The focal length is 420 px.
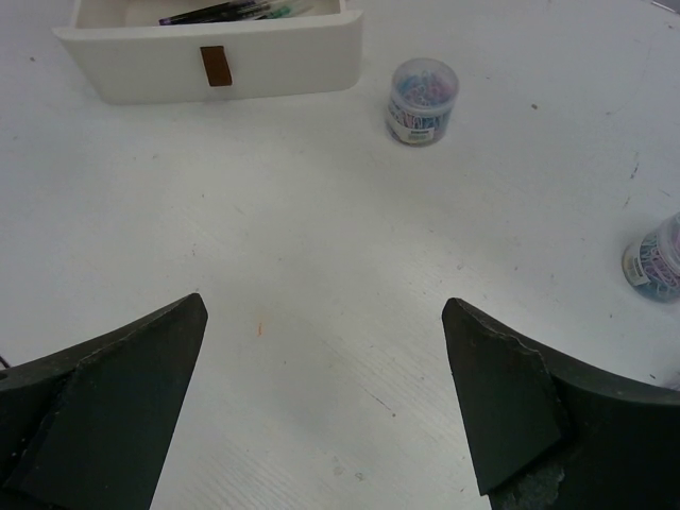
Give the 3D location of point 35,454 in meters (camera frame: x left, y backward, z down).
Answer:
(0.050, -0.068, 0.032)

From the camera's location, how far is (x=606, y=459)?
61mm

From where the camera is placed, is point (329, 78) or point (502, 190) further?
point (329, 78)

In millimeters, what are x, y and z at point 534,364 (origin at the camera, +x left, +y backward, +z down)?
(-41, -87, 22)

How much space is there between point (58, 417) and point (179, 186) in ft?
1.107

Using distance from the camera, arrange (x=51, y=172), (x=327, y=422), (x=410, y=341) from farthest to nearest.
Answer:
(x=51, y=172) > (x=410, y=341) > (x=327, y=422)

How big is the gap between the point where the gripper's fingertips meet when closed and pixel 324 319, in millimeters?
187

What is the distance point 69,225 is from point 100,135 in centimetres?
9.9

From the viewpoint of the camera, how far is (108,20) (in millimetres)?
413

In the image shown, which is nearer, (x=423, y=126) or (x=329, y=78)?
(x=423, y=126)

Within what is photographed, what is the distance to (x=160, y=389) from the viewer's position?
4.56 inches

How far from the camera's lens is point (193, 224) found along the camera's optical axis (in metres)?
0.366

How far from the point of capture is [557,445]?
7.4 centimetres

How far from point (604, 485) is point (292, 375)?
0.884 feet

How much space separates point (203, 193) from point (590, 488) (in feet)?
1.199

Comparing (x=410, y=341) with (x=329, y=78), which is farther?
(x=329, y=78)

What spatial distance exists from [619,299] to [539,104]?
8.14 inches

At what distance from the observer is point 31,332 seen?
1.083 feet

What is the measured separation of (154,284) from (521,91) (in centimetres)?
39.9

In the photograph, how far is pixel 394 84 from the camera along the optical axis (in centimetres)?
36.4

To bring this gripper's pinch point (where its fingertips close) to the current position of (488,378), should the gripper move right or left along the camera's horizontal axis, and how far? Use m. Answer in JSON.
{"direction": "right", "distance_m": 0.045}

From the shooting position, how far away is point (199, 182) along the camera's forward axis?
1.257 ft

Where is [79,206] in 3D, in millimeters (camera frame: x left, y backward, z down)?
(237, -374, -49)

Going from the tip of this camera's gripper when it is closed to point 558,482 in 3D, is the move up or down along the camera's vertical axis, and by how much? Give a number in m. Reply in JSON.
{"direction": "down", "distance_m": 0.024}

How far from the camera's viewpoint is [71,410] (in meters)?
0.077

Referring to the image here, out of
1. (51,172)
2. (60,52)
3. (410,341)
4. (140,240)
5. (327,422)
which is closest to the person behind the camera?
(327,422)

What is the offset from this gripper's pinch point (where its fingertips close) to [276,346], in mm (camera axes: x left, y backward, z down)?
(43, -177, 51)
